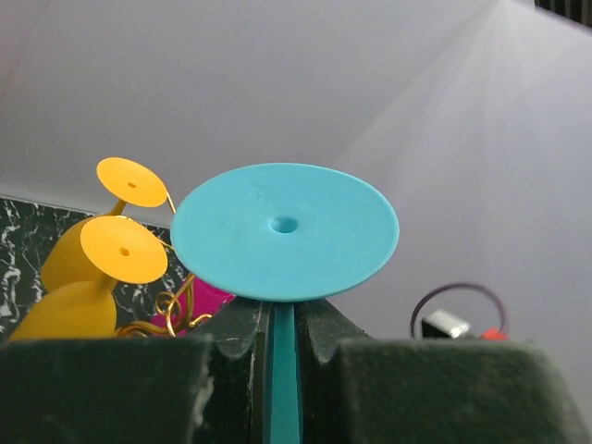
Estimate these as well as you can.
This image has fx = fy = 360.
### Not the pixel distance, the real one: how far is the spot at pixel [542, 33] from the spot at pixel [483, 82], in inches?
5.6 in

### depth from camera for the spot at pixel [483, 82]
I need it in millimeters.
848 mm

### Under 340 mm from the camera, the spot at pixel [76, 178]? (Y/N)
N

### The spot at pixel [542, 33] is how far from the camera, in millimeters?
785 mm

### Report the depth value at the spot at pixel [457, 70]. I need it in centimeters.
90.0 cm

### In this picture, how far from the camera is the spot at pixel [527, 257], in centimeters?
72.7 cm

